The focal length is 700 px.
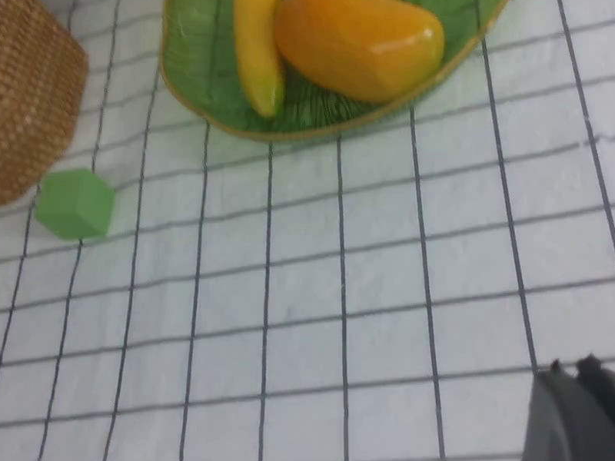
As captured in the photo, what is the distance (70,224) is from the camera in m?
0.462

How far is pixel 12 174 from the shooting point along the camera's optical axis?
500 millimetres

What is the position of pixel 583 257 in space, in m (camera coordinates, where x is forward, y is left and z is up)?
(0.353, -0.139, -0.013)

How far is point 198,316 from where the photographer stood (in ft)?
1.372

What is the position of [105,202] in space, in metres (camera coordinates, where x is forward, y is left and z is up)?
(0.481, 0.139, 0.019)

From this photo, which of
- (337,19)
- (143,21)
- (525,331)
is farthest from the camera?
(143,21)

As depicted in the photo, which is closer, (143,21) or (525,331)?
(525,331)

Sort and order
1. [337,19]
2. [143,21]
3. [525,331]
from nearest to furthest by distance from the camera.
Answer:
[525,331] → [337,19] → [143,21]

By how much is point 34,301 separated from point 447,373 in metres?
0.285

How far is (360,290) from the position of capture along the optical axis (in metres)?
0.388

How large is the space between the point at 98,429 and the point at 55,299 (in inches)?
4.12

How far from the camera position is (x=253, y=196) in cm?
44.8

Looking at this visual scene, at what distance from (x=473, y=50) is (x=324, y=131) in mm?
108

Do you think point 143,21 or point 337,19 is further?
point 143,21

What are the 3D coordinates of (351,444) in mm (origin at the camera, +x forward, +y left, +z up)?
(347, -22, -108)

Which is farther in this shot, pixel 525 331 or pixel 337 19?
pixel 337 19

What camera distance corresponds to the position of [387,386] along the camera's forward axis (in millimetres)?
355

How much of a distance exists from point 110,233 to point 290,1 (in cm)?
19.4

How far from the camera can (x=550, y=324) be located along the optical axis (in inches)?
13.47

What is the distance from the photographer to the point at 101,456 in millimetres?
395

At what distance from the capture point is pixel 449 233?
0.386 metres

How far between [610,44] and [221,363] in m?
0.288

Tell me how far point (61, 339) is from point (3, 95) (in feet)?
0.557
